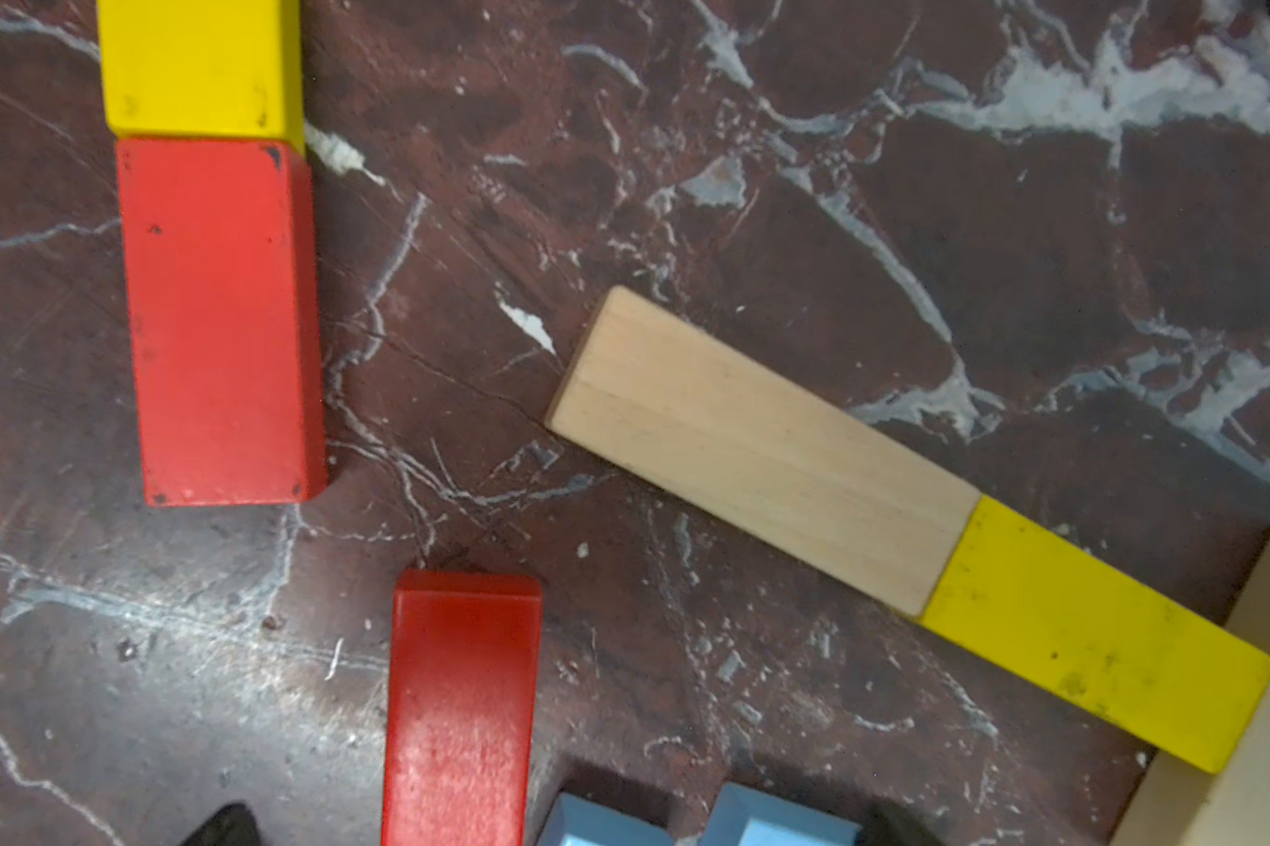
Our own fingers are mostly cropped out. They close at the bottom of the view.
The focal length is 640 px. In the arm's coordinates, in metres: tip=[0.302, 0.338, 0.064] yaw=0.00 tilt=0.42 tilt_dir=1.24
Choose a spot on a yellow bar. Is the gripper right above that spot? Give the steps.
Yellow bar: at (1027, 602)
Going straight down, the gripper lands at: (535, 722)
Gap right in the picture ≈ 0.109 m
Gap up in the picture ≈ 0.021 m
Picture right, in the arm's axes = (cos(yaw), sin(yaw)) = (cos(0.00), sin(0.00)) = (1.000, 0.000)
Picture up, in the arm's axes = (-sin(yaw), cos(yaw)) = (0.000, 1.000)
Move = gap right × picture right + gap up × picture up = 0.109 × (1.000, 0.000) + 0.021 × (0.000, 1.000) = (0.109, 0.021) m
Goal = tip + move = (0.302, 0.338) + (0.109, 0.021) = (0.411, 0.359) m
Length of the move = √(0.109² + 0.021²) = 0.111 m
Lined up (within 0.02 m)? 0.111 ≥ 0.02, so no
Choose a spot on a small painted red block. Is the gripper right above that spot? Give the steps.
Small painted red block: at (467, 621)
Going straight down, the gripper lands at: (535, 722)
Gap right in the picture ≈ -0.014 m
Gap up in the picture ≈ 0.020 m
Picture right, in the arm's axes = (cos(yaw), sin(yaw)) = (cos(0.00), sin(0.00)) = (1.000, 0.000)
Picture up, in the arm's axes = (-sin(yaw), cos(yaw)) = (0.000, 1.000)
Move = gap right × picture right + gap up × picture up = -0.014 × (1.000, 0.000) + 0.020 × (0.000, 1.000) = (-0.014, 0.020) m
Goal = tip + move = (0.302, 0.338) + (-0.014, 0.020) = (0.288, 0.358) m
Length of the move = √((-0.014)² + 0.020²) = 0.024 m
Lined up (within 0.02 m)? 0.024 ≥ 0.02, so no
